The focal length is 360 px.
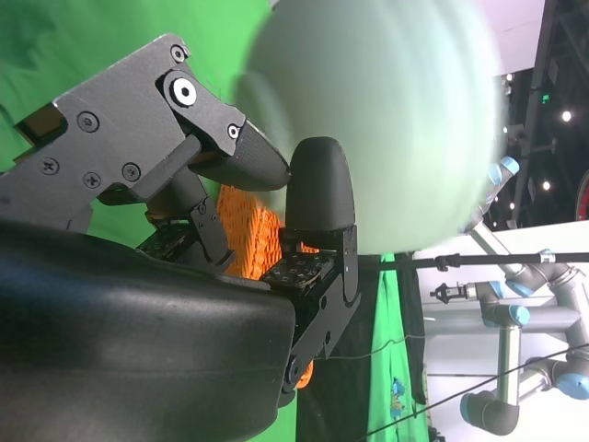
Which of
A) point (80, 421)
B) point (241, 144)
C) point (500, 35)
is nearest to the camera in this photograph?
point (80, 421)

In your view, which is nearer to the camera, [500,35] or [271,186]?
[271,186]

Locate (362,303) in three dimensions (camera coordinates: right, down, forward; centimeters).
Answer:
(16.7, 22.1, 94.8)

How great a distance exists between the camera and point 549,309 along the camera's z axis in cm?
151.4

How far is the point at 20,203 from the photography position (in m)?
0.074

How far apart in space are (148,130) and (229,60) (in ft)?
1.738

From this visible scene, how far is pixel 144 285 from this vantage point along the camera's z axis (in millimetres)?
72

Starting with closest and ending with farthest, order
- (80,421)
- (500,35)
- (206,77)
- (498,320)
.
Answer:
(80,421) → (206,77) → (498,320) → (500,35)

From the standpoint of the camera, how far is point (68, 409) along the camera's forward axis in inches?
2.35

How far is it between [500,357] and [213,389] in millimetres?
1511

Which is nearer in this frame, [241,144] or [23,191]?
[23,191]

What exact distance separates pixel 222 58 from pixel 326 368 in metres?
0.716

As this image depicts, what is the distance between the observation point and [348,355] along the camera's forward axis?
2.917 ft

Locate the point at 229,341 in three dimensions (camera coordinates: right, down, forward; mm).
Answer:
(-16, 29, 84)

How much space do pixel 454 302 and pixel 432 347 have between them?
0.448 m

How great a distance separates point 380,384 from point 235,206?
2.183 ft

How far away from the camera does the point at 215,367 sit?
3.21 inches

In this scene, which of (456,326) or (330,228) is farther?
(456,326)

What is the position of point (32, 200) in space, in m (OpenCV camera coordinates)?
(-0.057, -0.004, 0.076)

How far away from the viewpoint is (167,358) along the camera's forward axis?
0.072 meters

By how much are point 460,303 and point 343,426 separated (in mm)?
910

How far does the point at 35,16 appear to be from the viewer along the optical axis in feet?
0.925

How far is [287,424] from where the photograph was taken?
0.533 metres
